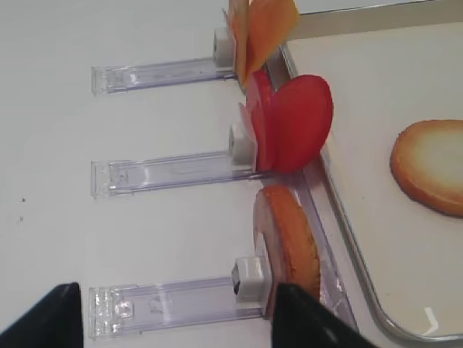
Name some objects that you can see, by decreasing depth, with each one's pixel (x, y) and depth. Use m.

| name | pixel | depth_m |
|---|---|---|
| clear plastic dispenser rack | [220, 66] | 0.478 |
| metal tray | [378, 62] | 0.472 |
| orange toy cheese slice | [270, 22] | 0.413 |
| clear plastic dispenser rack | [237, 162] | 0.391 |
| brown toy patty | [427, 158] | 0.378 |
| red toy tomato slice | [292, 124] | 0.354 |
| clear plastic dispenser rack | [116, 311] | 0.331 |
| brown toy patty | [284, 226] | 0.253 |

